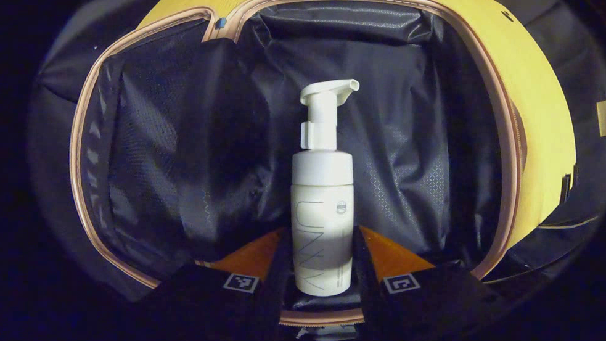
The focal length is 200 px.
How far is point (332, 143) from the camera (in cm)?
11.5
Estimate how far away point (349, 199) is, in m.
0.108
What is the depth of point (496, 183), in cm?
12.6
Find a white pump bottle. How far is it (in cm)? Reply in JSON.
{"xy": [322, 206], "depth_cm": 10.1}
